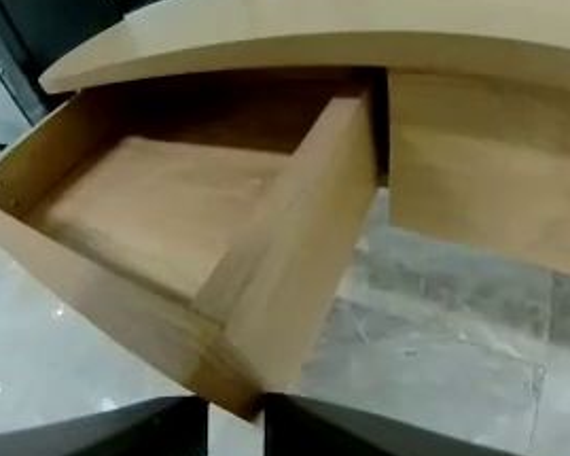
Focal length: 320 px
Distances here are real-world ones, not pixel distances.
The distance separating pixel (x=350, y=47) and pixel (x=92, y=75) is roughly 9 inches.
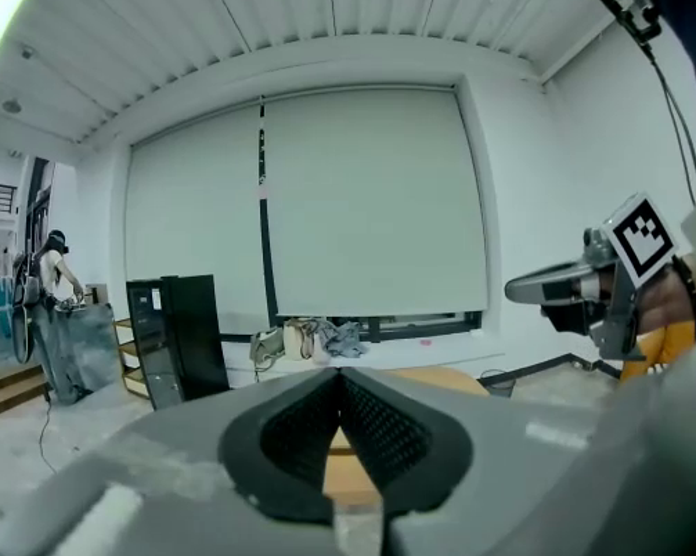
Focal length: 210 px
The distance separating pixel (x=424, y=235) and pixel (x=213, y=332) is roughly 61 inches.
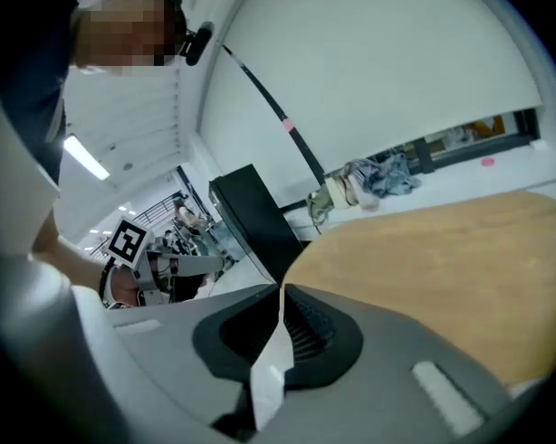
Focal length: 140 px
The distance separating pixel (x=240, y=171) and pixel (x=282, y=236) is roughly 25 inches.
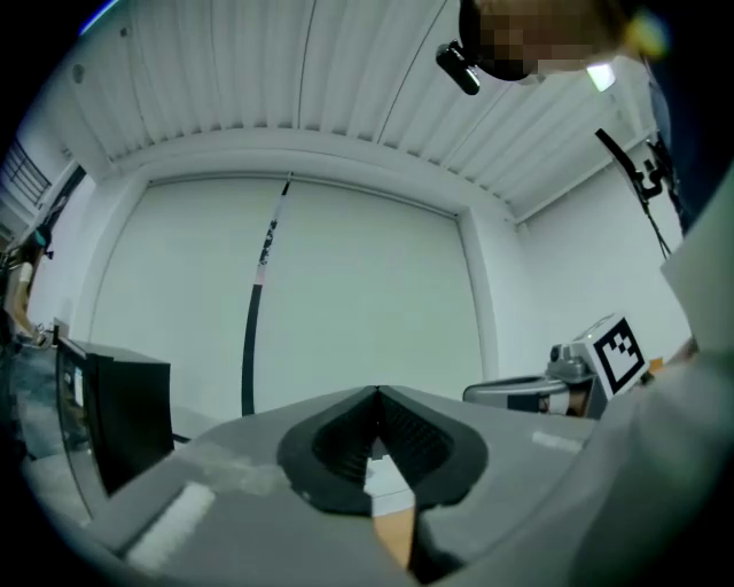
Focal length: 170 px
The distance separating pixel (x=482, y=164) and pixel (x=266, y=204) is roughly 79 inches.
